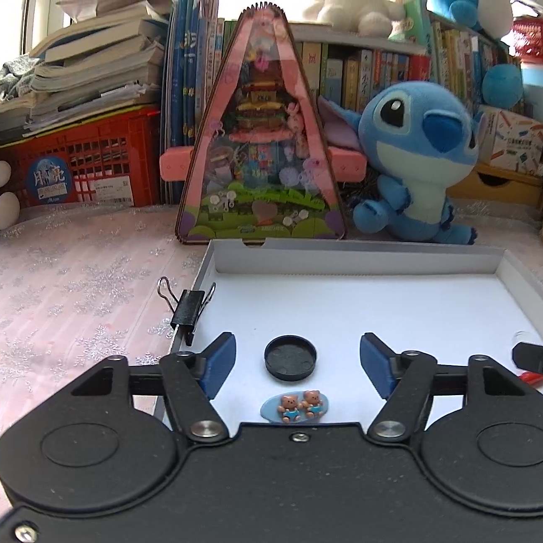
lens-to-white tray distance = 25.5 centimeters.
the black cap breadth = 3.4 centimeters.
estimated 3D distance, the white tray @ (427, 301) to the black cap @ (290, 358) = 13.5 centimeters.
